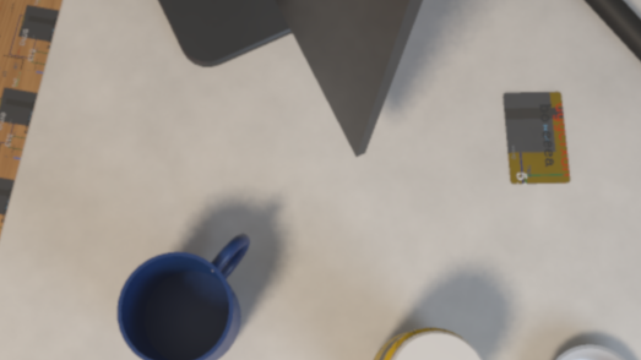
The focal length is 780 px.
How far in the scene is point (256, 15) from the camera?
0.709 meters

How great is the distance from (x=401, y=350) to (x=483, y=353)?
13.2 cm

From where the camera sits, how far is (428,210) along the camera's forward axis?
0.684 meters

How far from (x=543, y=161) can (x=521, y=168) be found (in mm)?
21

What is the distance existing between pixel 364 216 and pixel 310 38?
18.2 cm

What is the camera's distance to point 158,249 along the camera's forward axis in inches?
26.18

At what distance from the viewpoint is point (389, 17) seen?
38.0cm

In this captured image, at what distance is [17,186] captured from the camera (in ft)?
2.206

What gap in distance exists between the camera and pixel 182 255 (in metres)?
0.566

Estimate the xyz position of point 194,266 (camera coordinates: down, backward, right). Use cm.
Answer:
(7.0, -62.3, -10.2)

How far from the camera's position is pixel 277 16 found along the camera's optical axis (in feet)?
2.328

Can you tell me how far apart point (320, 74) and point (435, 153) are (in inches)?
6.25

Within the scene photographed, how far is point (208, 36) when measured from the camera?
70.2 cm

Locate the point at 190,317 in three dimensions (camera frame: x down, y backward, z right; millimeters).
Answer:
(116, -649, -109)

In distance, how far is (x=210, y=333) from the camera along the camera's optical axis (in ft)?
2.121

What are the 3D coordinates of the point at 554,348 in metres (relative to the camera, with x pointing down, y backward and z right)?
(0.143, -0.660, 0.198)
